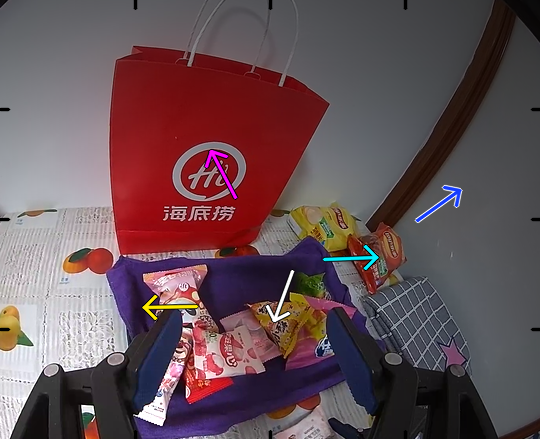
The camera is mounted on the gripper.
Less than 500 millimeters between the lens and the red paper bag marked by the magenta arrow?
Yes.

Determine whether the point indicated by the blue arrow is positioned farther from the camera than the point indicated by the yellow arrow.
Yes.

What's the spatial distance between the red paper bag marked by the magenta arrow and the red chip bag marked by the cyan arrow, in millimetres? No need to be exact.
386 millimeters.

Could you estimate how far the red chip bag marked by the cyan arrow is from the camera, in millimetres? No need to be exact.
463 millimeters.

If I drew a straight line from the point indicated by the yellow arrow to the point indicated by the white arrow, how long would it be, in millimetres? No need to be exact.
164 millimeters.

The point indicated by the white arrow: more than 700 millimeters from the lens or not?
No.

